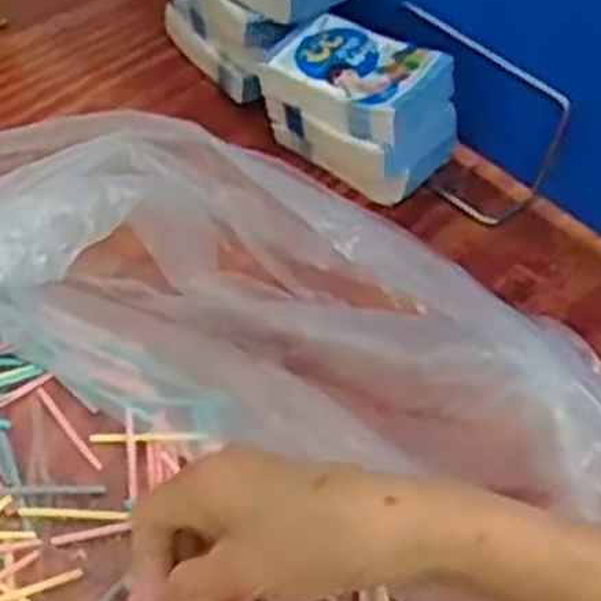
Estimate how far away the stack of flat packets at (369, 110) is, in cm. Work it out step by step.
Edges: (265, 110), (455, 110)
True size ≈ 12.6 cm
Apparent size = 455 - 265 = 190 px
Focal length ≈ 960 px
Distance = focal length * true size / apparent size = 960 * 12.6 / 190 = 63.7 cm
